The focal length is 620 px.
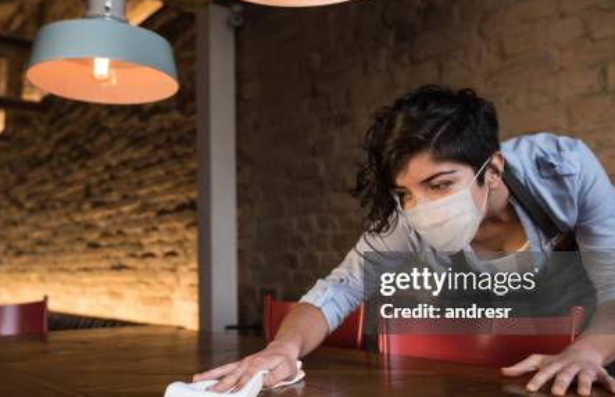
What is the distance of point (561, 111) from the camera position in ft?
8.33

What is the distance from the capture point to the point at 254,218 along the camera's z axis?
160 inches

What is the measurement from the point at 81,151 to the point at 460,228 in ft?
16.9

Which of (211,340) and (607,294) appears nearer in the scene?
(607,294)

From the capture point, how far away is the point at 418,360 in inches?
62.3

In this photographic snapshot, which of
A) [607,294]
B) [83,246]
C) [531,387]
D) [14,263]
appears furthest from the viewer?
[14,263]

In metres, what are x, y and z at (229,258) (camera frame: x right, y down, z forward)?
(-0.52, 0.40, 4.12)

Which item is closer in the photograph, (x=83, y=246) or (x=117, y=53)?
(x=117, y=53)

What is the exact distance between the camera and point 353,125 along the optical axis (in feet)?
11.2

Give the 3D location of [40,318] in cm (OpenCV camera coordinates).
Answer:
(-128, 58, 294)

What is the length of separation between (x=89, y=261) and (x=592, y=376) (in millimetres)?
5371

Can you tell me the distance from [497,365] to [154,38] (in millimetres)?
1401

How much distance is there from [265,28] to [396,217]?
2568 mm

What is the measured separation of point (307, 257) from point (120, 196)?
240cm

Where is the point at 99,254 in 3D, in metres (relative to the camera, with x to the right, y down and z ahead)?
(-1.92, 0.52, 5.68)

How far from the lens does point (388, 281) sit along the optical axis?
198 centimetres

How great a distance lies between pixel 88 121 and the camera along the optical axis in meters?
5.97

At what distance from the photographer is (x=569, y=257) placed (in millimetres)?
1888

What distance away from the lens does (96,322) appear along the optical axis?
4765 mm

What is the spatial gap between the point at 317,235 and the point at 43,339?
1709mm

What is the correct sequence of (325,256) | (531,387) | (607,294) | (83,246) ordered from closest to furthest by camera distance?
1. (531,387)
2. (607,294)
3. (325,256)
4. (83,246)

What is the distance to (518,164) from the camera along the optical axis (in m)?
1.78
